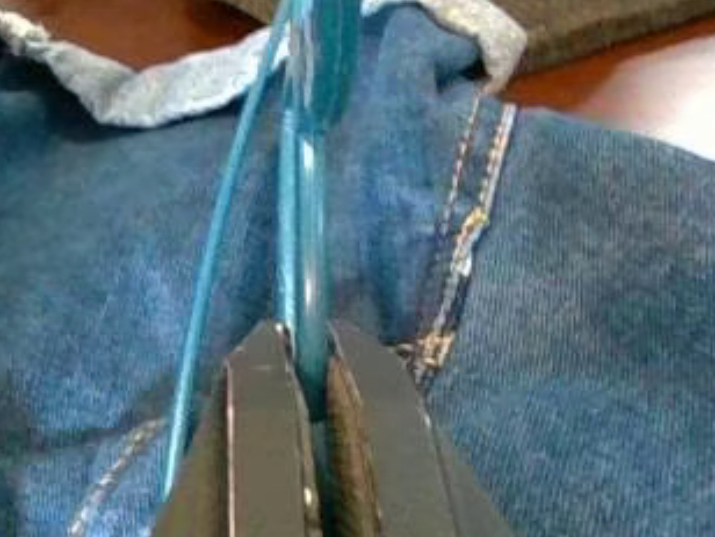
Input: If I drew a straight line from pixel column 637, row 249 to pixel column 22, row 387, how long would it be? Answer in cm. A rough figure will do. Reply in plain English.
Output: 12 cm or so.
Input: When you look at this photo, can you tell me which of the two, pixel column 374, row 359 or pixel column 24, row 277, is positioned farther away from the camera that took it? Reply in plain English.
Output: Pixel column 24, row 277 is deeper.
Input: How far back from the lens is pixel column 414, row 33? Answer in cm. A rough figure will do. Reply in plain English.
Output: That's 24 cm.
Input: How much distance separates the camera from pixel column 595, row 452? Answer in cm. A rough figure will do. Reply in plain English.
Output: That's 15 cm.
